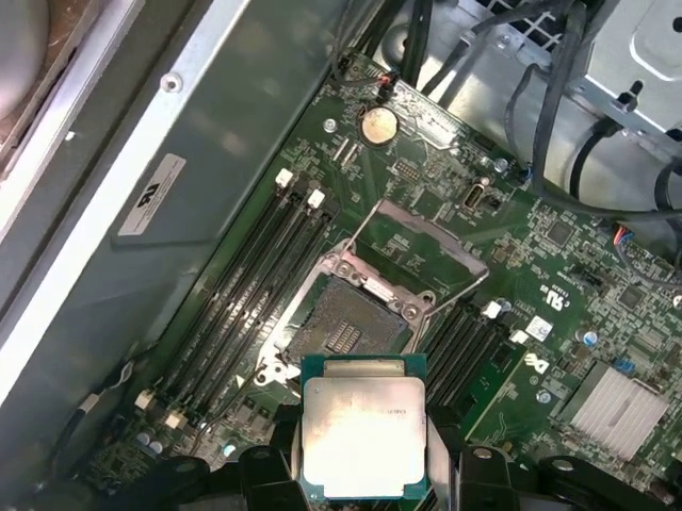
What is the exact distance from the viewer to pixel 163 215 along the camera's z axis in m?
0.154

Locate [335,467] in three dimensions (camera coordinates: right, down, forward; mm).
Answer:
(-2, 70, 141)

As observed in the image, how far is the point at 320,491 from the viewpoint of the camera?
142mm

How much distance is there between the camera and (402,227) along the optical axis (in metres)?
0.248

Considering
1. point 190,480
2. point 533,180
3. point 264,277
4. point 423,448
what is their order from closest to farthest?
point 190,480 → point 423,448 → point 533,180 → point 264,277

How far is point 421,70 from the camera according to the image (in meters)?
0.257

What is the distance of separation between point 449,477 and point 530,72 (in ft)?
0.769

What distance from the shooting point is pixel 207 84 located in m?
0.123

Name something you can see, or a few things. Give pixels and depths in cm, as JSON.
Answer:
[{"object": "cpu", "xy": [364, 438], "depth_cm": 14.1}, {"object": "bare socket", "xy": [346, 330], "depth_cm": 24.8}]

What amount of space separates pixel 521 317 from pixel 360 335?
98mm

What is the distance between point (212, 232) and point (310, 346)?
8.6cm

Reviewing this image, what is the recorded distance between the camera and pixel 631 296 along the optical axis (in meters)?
0.252

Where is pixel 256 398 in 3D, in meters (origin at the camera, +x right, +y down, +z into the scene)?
(-0.051, 0.084, 0.256)

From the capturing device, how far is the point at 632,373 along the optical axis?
25.4cm

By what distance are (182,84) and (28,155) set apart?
240 millimetres

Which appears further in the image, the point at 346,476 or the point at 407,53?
the point at 407,53

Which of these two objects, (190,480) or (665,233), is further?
(665,233)

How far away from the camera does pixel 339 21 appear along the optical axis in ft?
0.678
